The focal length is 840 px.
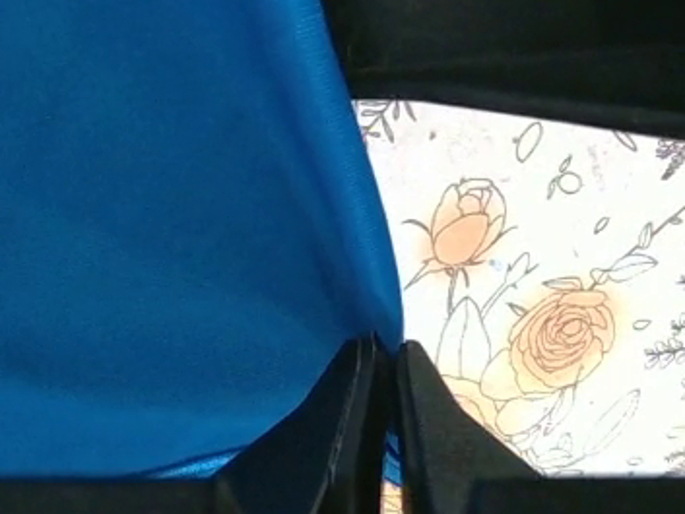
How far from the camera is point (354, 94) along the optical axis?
0.407 ft

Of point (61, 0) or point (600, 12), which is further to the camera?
point (61, 0)

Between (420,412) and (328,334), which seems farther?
(328,334)

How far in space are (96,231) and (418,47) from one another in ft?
0.214

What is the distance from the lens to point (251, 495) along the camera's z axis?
79 millimetres

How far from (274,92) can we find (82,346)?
0.057 meters

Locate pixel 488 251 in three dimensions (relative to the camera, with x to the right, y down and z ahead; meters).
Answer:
(0.031, -0.001, 0.172)

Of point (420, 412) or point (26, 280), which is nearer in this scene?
point (420, 412)

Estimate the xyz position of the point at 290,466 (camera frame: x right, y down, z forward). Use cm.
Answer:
(-0.5, 2.2, 8.8)

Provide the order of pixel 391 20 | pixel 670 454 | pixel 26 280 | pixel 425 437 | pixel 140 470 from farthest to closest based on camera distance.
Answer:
pixel 670 454 → pixel 140 470 → pixel 26 280 → pixel 391 20 → pixel 425 437

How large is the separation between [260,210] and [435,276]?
0.042m

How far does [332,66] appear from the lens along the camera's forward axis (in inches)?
5.14

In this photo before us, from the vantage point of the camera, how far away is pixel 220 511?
0.131ft

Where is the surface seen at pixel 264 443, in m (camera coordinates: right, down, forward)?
(-0.009, 0.021, 0.097)

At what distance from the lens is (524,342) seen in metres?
0.185

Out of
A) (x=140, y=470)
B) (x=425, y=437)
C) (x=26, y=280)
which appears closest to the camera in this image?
(x=425, y=437)

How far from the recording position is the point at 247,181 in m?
0.147

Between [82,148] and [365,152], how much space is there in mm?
47

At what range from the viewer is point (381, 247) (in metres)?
0.153

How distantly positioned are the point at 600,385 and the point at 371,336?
0.079m

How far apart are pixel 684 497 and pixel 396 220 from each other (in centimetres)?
13.2

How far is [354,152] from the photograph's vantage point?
14.3cm

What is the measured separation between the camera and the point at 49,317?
0.489 feet
